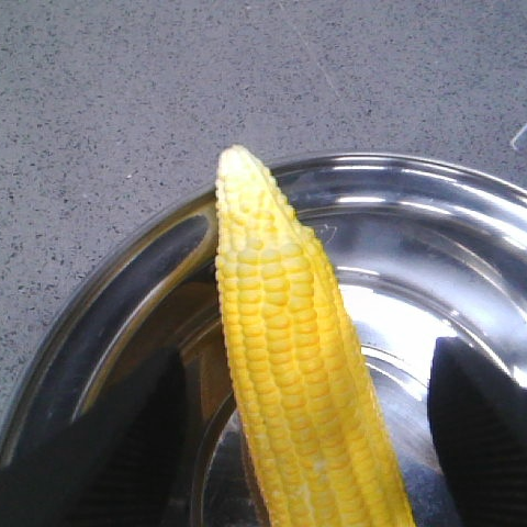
Operator: Relative to my fingertips, how far to the side is the bright yellow cob near column 321, row 449 (cm)?
Robot: right 0.4cm
Operator: tcp to the bright yellow cob near column 321, row 449 along the approach axis, how far
(in cm)
Robot: 1.9cm
